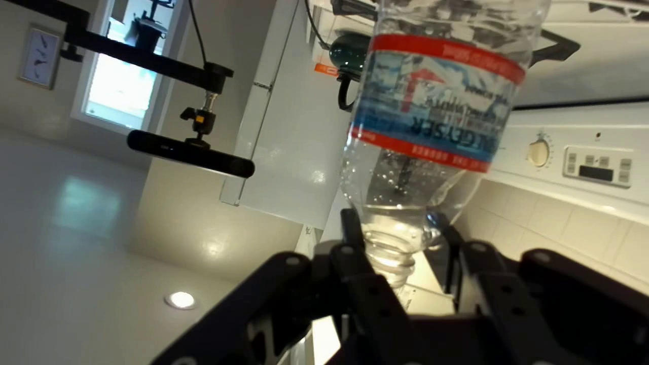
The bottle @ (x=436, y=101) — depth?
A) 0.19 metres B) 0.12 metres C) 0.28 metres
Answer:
B
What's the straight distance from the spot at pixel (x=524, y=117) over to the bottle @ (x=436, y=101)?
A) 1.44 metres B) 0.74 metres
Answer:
B
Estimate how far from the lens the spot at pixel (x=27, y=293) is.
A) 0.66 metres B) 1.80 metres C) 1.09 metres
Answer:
B
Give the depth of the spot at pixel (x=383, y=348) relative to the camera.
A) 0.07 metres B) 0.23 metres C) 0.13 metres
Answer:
A
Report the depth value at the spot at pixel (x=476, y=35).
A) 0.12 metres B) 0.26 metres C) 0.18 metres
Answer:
A
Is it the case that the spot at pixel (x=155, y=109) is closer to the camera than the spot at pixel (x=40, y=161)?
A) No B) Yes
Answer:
A
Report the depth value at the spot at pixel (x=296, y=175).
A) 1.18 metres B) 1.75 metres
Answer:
B
